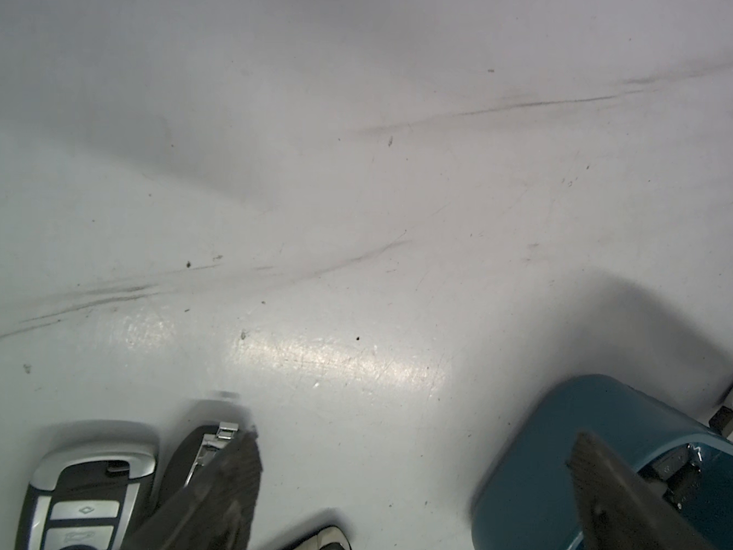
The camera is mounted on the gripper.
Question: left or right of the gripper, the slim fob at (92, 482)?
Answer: left

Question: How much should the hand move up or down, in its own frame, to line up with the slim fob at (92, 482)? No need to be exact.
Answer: 2in down

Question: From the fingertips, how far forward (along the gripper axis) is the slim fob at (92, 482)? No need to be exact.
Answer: 1in

